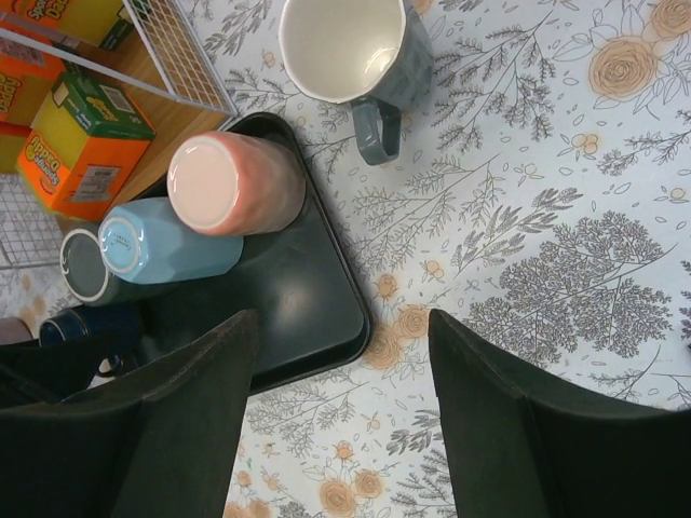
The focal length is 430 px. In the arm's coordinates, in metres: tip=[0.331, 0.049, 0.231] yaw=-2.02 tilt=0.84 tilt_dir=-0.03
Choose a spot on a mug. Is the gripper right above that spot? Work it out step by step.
Mug: at (361, 53)
Spot straight below the gripper: (457, 257)
Error right in the image ≈ -0.078 m
Error up in the image ≈ 0.166 m
Image right, in the arm's axes = (cos(yaw), sin(yaw)) = (cos(-2.02), sin(-2.02)) = (-0.434, -0.901)
Image up, in the arm's axes = (-sin(yaw), cos(yaw)) = (0.901, -0.434)
Move = error right * image right + error up * image up = -0.078 * (-0.434, -0.901) + 0.166 * (0.901, -0.434) = (0.183, -0.002) m
New position = tip + move = (0.331, 0.049) + (0.183, -0.002) = (0.514, 0.047) m
Distance to move = sqrt(0.183^2 + (-0.002)^2) = 0.183 m
Lined up (within 0.02 m)? 0.183 >= 0.02, so no
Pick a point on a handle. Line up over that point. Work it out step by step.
Handle: at (378, 150)
Spot straight below the gripper: (457, 257)
Error right in the image ≈ -0.032 m
Error up in the image ≈ 0.076 m
Image right, in the arm's axes = (cos(yaw), sin(yaw)) = (cos(-2.02), sin(-2.02)) = (-0.434, -0.901)
Image up, in the arm's axes = (-sin(yaw), cos(yaw)) = (0.901, -0.434)
Move = error right * image right + error up * image up = -0.032 * (-0.434, -0.901) + 0.076 * (0.901, -0.434) = (0.082, -0.004) m
New position = tip + move = (0.331, 0.049) + (0.082, -0.004) = (0.413, 0.045) m
Distance to move = sqrt(0.082^2 + (-0.004)^2) = 0.082 m
Already lined up (within 0.02 m)? 0.082 >= 0.02, so no
